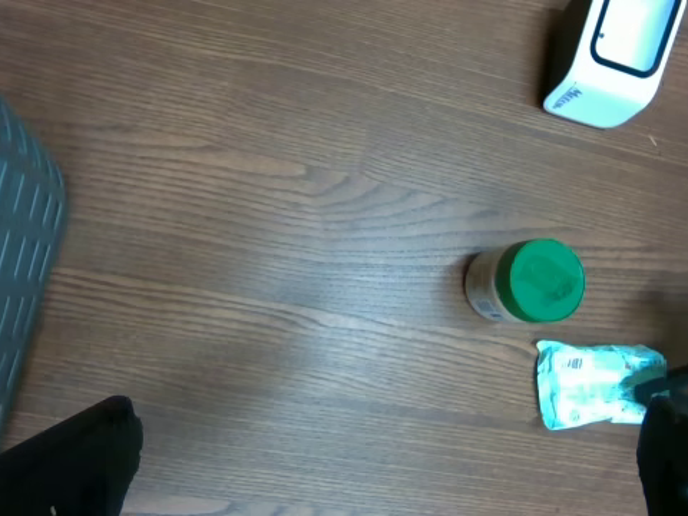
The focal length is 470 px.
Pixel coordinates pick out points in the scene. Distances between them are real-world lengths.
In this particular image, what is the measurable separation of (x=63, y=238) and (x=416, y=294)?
292 mm

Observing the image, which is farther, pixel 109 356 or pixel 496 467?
pixel 496 467

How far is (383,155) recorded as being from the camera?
1.400 feet

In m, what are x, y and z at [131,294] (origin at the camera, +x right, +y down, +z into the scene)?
(-0.170, 0.029, 0.381)

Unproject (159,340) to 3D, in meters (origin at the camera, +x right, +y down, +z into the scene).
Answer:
(-0.147, 0.066, 0.380)

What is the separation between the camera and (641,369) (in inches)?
16.37

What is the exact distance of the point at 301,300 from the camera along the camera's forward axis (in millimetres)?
401

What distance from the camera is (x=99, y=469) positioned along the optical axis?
84mm

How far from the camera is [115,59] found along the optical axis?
1.309 ft

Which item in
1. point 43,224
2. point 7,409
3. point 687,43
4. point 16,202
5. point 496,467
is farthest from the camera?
point 687,43

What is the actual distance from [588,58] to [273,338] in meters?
0.369

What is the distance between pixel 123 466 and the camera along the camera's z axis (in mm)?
93

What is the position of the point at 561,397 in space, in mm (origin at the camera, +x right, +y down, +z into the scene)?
(199, 128, 414)

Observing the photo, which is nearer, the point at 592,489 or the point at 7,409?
the point at 7,409

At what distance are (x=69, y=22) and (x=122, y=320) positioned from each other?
0.826 feet

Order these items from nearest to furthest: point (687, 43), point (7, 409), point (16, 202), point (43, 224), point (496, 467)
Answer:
1. point (16, 202)
2. point (43, 224)
3. point (7, 409)
4. point (496, 467)
5. point (687, 43)

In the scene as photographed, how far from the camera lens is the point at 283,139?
0.414 m

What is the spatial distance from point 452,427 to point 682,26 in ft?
1.664

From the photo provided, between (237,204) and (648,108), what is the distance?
1.445ft

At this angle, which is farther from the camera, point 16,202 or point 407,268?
point 407,268

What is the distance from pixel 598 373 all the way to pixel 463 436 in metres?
0.139

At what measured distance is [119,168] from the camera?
1.279ft

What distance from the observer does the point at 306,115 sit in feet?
1.377
